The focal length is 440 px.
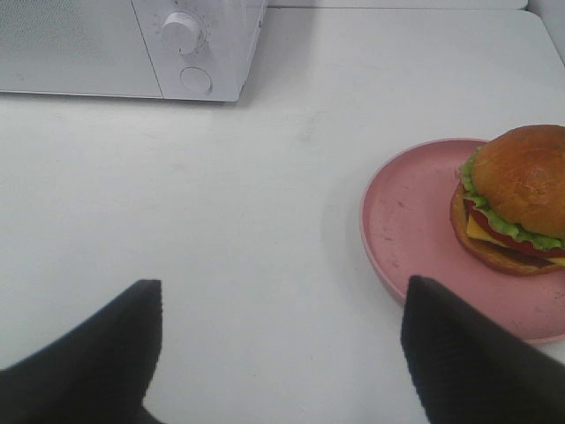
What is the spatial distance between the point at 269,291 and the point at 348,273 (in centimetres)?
7.1

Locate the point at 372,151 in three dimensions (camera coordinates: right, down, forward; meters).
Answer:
(0.098, -0.047, 0.480)

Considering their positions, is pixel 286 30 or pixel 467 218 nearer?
pixel 467 218

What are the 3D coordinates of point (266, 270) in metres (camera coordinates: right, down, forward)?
(-0.014, 0.069, 0.395)

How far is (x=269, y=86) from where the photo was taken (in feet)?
1.813

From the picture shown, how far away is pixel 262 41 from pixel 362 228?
13.54 inches

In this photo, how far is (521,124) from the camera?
1.620ft

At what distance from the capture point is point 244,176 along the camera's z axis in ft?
1.528

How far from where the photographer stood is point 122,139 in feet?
1.669

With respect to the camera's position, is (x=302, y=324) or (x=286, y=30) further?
(x=286, y=30)

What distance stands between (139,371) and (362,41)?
1.893 ft

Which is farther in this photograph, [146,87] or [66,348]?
[146,87]

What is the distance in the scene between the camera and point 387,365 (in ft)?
1.106

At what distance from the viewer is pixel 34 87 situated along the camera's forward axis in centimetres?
52.5

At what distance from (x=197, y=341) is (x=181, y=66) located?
0.926ft

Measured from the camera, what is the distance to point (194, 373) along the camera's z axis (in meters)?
0.340

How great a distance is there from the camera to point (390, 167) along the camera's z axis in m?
0.440

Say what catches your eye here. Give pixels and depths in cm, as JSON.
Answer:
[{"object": "burger", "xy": [514, 200], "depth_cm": 33.1}, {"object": "round pink plate", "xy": [415, 230], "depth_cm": 41.0}]
